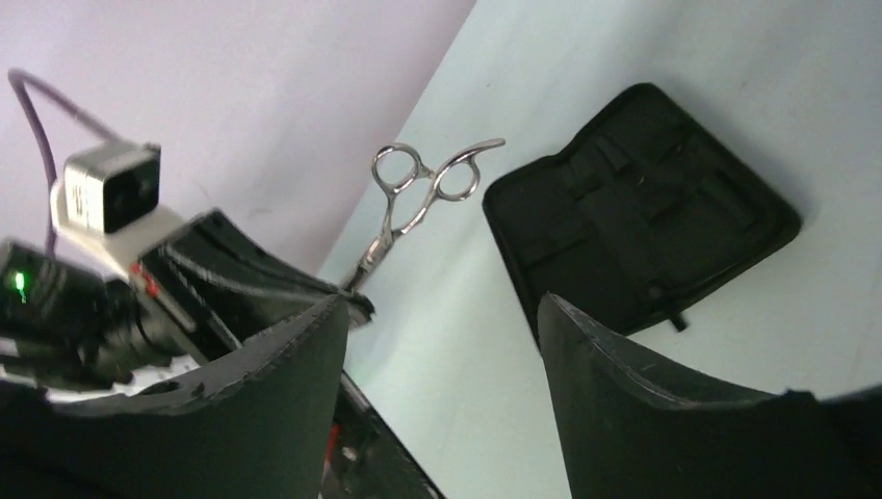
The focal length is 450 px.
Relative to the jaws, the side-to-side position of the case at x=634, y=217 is 16.7 centimeters to the right.
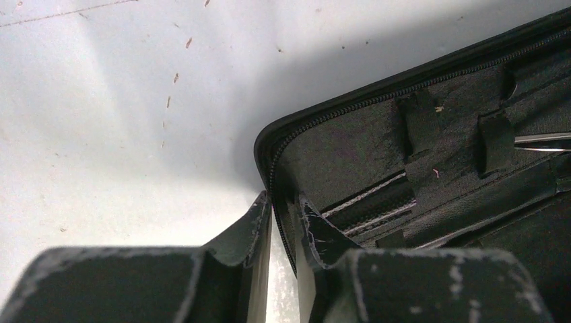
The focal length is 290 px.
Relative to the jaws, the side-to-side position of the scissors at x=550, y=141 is 17.0 centimeters to the right.
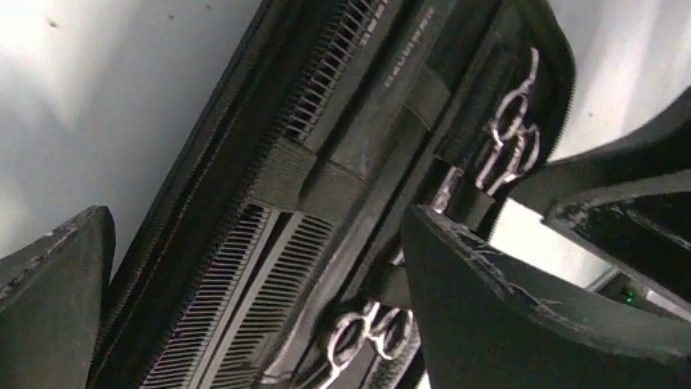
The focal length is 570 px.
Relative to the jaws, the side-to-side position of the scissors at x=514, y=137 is 12.2 centimeters to the right.
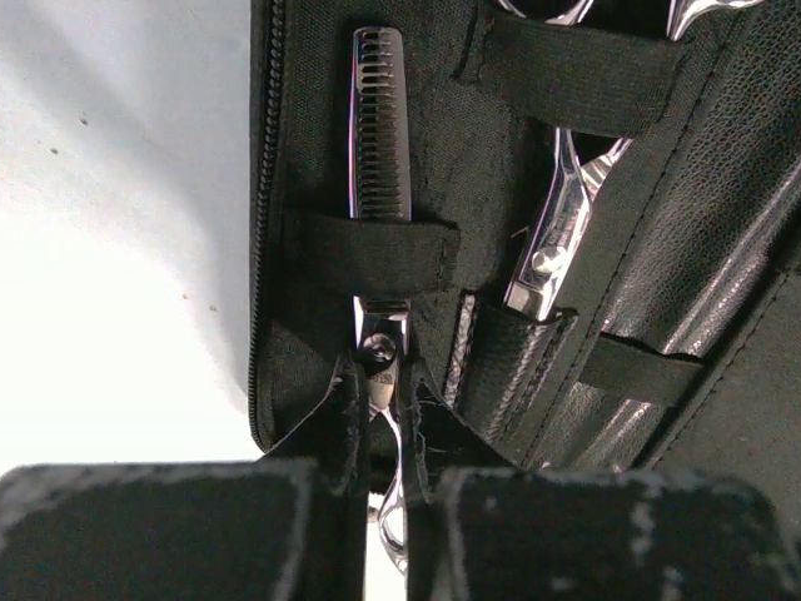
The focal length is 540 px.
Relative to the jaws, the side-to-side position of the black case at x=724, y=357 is 8.6 centimeters to the right.
